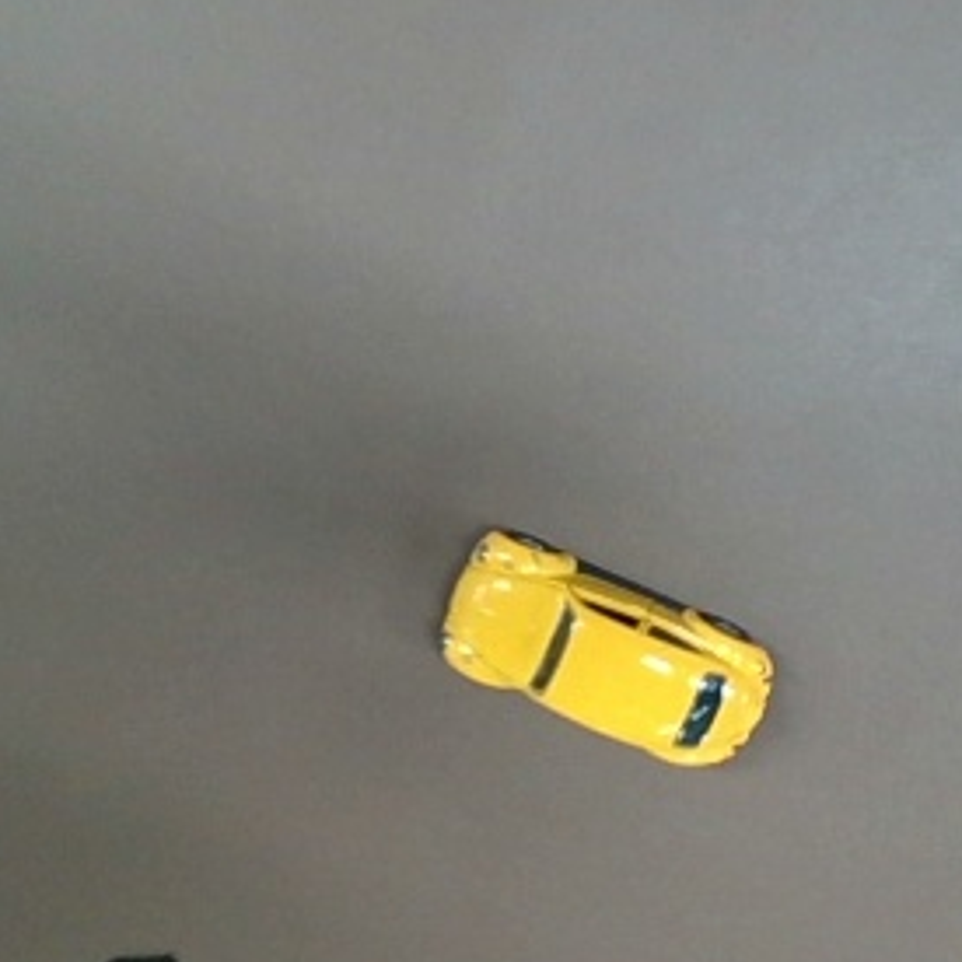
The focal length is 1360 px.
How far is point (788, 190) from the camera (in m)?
0.426
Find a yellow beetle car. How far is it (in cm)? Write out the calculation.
Location: (648, 669)
Edge pixels: (455, 587), (760, 720)
Size in the image = sqrt((760 - 455)^2 + (720 - 587)^2) = 333 px
Real size: about 10.4 cm
Distance = focal length * real size / size in the image = 1360 * 10.4 / 333 = 42.5 cm
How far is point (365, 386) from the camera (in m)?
0.439
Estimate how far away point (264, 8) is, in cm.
42.4
